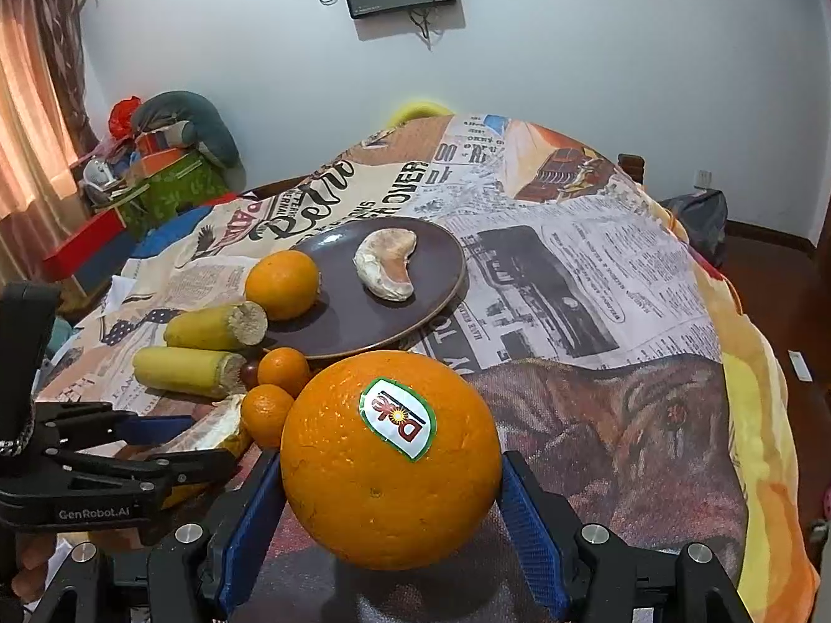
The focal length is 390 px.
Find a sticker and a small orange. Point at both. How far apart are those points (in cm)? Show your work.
Sticker: pixel (391, 407), depth ≈ 9.1 cm
Small orange: pixel (283, 281), depth ≈ 28.6 cm
Gap across the image ≈ 11.0 cm
Depth gap = 28.6 − 9.1 = 19.5 cm
Total distance = √(gap across the image² + depth gap²) = √(11.0² + 19.5²) = 22.4 cm
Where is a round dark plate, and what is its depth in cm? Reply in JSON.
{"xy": [349, 320], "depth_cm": 29.6}
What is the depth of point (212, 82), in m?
1.272
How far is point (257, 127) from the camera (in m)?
1.435
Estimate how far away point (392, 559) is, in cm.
9.3
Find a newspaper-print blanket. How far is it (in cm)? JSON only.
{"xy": [615, 359], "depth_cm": 23.3}
